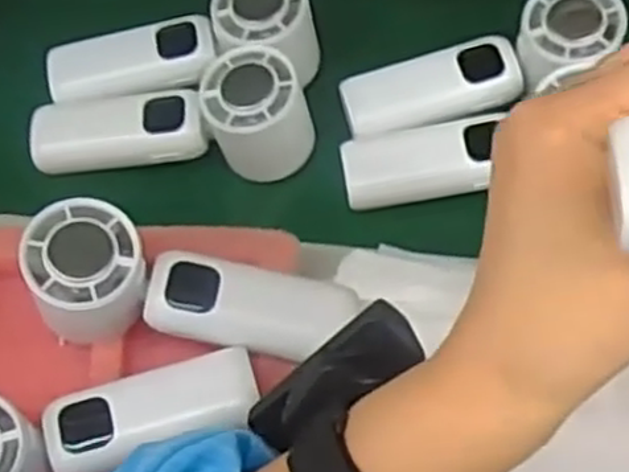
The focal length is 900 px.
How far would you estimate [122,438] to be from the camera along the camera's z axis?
1.307 ft

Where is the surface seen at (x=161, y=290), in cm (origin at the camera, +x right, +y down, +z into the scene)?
(-7.1, 2.5, 41.4)

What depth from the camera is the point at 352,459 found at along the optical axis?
0.938 ft

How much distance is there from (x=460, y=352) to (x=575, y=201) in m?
0.056

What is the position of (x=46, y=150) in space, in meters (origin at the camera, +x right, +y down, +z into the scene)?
(-0.150, -0.048, 0.505)

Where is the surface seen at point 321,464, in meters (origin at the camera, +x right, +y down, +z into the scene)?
(0.002, 0.075, 0.292)

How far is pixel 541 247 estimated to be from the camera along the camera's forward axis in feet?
0.831

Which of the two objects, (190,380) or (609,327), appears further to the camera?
(190,380)

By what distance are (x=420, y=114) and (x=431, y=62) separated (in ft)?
0.103

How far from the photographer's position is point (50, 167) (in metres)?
0.508

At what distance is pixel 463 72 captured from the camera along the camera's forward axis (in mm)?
514

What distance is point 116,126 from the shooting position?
0.503 metres

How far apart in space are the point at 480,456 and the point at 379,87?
0.951ft

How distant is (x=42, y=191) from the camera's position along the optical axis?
0.589 m

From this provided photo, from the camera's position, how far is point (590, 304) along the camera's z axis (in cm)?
24.9

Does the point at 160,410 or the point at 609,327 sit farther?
the point at 160,410

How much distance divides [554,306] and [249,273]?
0.198 metres

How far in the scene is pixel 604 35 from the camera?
504 millimetres

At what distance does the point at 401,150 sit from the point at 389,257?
65 mm

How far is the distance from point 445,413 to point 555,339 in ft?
0.132

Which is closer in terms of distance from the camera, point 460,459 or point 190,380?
point 460,459
